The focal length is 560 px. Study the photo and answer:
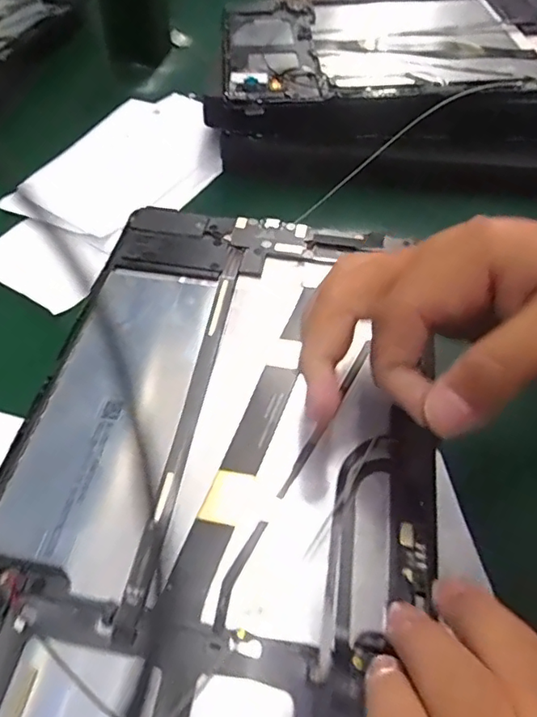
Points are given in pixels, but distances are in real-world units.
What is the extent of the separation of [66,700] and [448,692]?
0.104 m

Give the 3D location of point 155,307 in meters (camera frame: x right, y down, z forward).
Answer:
(-0.051, -0.024, 0.249)

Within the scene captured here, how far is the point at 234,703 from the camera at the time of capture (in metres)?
0.168

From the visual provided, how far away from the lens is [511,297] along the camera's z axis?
0.161 meters

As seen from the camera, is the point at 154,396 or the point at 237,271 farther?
the point at 237,271

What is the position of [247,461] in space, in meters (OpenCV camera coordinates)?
(-0.008, 0.036, 0.209)

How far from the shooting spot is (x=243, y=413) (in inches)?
8.62

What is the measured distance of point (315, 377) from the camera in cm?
18.4

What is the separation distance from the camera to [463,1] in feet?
1.266

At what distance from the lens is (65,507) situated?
0.651 feet

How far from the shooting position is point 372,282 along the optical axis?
18.5 centimetres

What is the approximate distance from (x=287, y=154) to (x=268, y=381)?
17.2cm

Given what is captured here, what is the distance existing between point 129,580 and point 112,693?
29 mm

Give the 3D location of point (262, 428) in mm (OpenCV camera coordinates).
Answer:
(-2, 25, 215)

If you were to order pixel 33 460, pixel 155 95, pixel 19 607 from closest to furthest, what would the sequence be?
pixel 19 607 < pixel 33 460 < pixel 155 95

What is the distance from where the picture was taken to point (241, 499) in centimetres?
20.1

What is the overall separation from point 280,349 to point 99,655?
0.121 metres

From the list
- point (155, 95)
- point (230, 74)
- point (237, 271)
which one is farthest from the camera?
point (155, 95)

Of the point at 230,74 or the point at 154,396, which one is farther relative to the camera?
the point at 230,74

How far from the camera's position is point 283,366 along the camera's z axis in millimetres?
229

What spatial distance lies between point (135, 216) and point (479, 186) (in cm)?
20.2

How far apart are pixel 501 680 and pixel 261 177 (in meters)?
0.287

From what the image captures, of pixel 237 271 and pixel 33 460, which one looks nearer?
pixel 33 460
